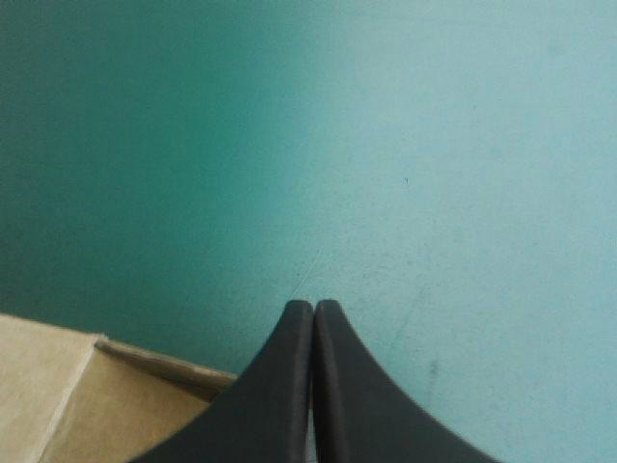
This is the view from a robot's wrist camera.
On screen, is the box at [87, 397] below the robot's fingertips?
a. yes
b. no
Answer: a
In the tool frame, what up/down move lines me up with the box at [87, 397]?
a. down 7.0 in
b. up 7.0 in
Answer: a
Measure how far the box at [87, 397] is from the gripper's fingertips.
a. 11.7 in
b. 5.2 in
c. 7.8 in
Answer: a
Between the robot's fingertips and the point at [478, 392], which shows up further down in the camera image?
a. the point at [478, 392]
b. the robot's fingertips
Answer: a
